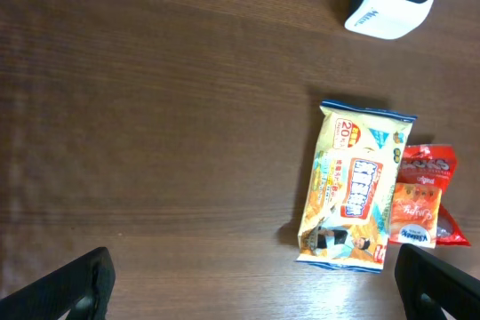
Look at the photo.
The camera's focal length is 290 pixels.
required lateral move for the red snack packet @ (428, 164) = right
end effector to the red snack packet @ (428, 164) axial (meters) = 0.298
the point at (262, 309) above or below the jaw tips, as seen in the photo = below
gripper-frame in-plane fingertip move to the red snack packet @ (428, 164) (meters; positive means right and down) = 0.247, 0.115
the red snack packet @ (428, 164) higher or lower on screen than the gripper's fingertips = higher
